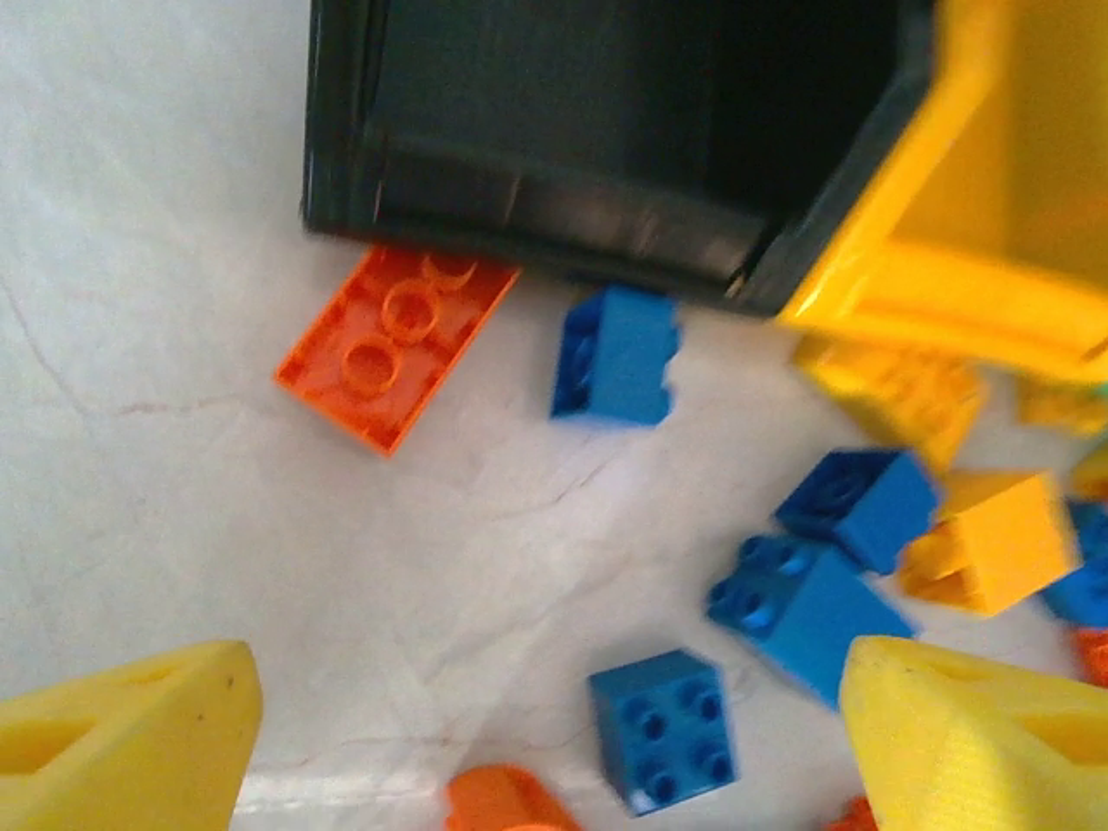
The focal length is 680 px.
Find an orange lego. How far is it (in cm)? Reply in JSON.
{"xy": [390, 336], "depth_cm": 15.9}
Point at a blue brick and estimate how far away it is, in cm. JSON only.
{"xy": [660, 705], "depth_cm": 17.5}
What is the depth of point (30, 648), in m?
0.152
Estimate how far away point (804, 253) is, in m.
0.165
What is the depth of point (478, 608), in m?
0.182
